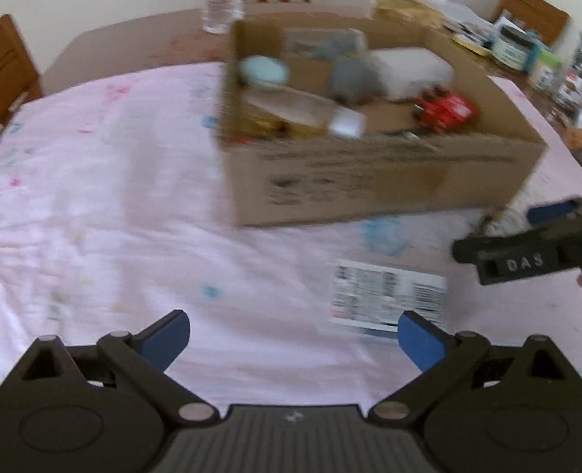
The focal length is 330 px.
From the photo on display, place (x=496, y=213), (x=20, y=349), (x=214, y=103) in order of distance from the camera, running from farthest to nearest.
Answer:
(x=214, y=103)
(x=496, y=213)
(x=20, y=349)

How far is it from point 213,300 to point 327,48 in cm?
24.7

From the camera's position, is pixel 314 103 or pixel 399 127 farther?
pixel 399 127

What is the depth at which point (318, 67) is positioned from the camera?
0.333 m

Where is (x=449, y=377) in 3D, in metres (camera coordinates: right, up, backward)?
(0.038, -0.034, -0.069)

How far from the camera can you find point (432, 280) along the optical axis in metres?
0.209

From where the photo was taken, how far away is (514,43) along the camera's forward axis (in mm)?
416

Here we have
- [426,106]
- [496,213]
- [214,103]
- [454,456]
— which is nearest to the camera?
[454,456]

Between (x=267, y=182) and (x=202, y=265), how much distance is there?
0.072 metres

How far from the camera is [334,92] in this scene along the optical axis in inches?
11.40

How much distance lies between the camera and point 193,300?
0.670 feet

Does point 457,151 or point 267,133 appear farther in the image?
point 267,133

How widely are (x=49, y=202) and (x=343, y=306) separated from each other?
0.856 feet

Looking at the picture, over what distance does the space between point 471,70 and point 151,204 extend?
0.337 metres

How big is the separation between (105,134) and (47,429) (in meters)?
0.319

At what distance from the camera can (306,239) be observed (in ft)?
0.770

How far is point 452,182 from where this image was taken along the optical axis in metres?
0.220

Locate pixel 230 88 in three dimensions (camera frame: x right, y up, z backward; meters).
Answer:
(-0.047, 0.114, -0.235)

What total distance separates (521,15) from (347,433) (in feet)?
5.331

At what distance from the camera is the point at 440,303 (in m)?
0.201

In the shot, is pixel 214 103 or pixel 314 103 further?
pixel 214 103

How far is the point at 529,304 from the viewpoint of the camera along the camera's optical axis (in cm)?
20.9

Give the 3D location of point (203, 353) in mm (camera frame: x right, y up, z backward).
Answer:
(-52, -70, -185)
